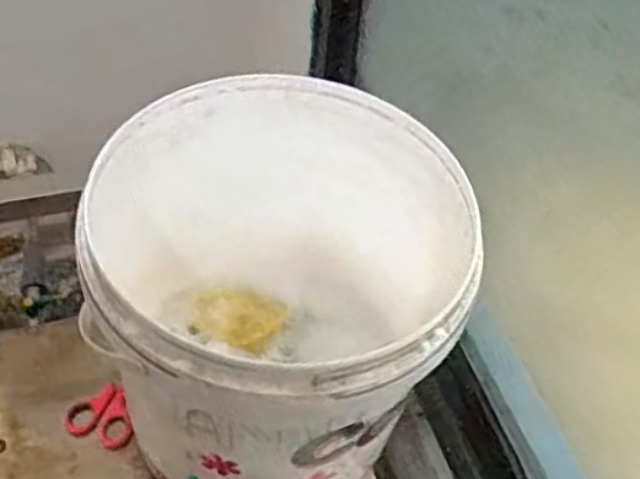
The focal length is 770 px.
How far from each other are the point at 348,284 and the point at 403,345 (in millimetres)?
282

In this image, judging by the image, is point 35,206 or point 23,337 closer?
point 35,206

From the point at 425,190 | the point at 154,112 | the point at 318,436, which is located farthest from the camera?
the point at 425,190

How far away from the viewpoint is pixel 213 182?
735 mm

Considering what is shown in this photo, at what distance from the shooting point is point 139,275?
785mm

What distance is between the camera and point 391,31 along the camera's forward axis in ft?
2.854

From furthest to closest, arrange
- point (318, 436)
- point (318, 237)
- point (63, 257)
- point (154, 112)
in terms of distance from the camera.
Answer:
1. point (63, 257)
2. point (318, 237)
3. point (154, 112)
4. point (318, 436)

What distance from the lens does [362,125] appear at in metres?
0.693

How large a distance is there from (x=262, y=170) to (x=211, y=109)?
9.6cm

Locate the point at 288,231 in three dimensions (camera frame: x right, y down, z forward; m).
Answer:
(-0.033, -0.008, 0.785)

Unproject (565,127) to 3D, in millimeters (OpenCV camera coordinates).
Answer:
(181, -83, 575)

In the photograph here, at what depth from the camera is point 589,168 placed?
573mm

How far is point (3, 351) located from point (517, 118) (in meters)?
0.571

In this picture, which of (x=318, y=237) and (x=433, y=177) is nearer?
(x=433, y=177)

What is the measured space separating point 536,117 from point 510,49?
5.6 cm

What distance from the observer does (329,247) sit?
0.789 m

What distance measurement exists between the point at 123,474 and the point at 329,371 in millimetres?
340

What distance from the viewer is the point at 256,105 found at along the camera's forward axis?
26.82 inches

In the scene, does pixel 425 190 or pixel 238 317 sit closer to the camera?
pixel 425 190

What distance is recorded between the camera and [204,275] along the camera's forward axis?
2.637 ft

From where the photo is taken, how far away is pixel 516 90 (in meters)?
0.614

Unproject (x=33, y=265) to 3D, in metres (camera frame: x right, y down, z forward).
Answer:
(-0.466, 0.043, 1.246)

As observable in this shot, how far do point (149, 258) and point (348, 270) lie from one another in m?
0.203
